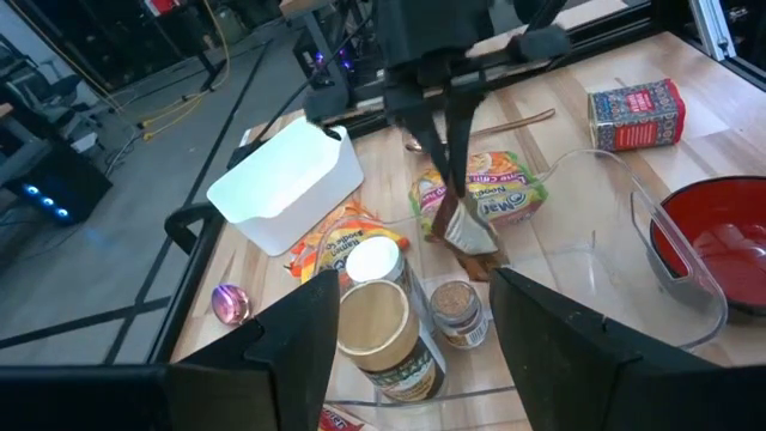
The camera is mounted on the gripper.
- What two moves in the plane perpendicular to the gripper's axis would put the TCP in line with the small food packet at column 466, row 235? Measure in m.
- 0.045 metres to the right, 0.047 metres down
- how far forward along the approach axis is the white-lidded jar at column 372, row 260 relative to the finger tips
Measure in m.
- ~0.178 metres
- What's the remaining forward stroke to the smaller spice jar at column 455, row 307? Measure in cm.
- ~17.1 centimetres
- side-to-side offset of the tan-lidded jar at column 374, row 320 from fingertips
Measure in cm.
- 1.8 centimetres to the left
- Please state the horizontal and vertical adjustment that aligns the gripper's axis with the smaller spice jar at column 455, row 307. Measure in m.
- 0.045 metres to the right, 0.116 metres down
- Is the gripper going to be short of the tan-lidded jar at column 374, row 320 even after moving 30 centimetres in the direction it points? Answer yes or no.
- no
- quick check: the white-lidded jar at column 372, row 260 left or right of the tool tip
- left
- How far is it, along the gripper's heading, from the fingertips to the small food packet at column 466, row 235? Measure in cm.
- ~15.4 centimetres
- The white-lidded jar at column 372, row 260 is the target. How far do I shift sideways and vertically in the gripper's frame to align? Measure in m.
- 0.021 metres to the left, 0.078 metres down
